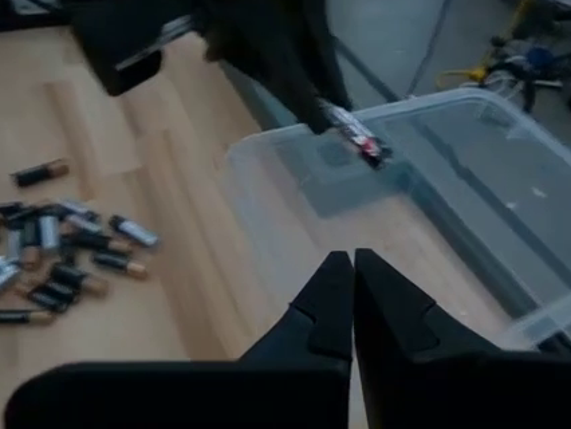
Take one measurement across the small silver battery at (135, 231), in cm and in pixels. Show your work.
Physical size ≈ 4.8 cm
Opposite edges: (110, 218), (155, 242)
Size in the image = √((155 - 110)² + (242 - 218)²) = 51 px
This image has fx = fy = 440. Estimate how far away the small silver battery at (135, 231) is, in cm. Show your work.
Depth = focal length × physical size / size in the image = 440 × 4.8 / 51 = 41.4 cm
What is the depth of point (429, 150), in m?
0.398
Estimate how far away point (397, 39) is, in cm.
242.9
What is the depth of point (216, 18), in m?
0.207
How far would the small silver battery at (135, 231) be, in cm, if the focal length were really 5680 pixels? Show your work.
Depth = focal length × physical size / size in the image = 5680 × 4.8 / 51 = 534.6 cm
